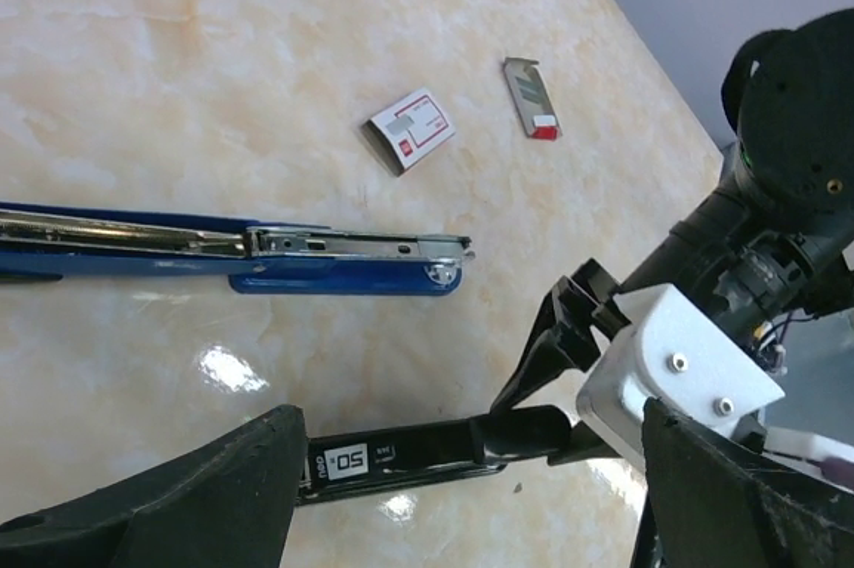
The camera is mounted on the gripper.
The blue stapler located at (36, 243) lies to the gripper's left.
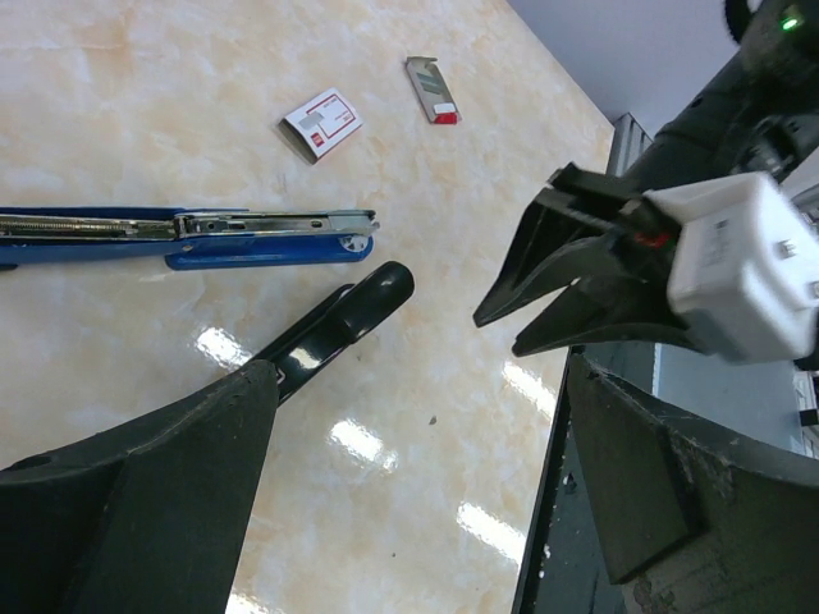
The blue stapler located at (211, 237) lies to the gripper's left.
